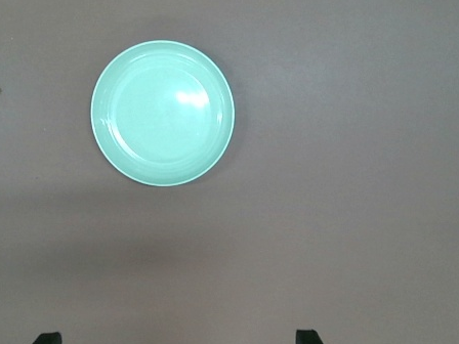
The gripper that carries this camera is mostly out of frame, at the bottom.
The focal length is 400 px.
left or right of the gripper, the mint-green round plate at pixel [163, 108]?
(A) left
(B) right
(A) left
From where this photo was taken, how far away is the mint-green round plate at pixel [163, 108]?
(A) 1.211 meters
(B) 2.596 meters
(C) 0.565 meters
(C) 0.565 meters
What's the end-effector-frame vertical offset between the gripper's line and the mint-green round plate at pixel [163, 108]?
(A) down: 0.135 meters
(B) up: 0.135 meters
(B) up: 0.135 meters
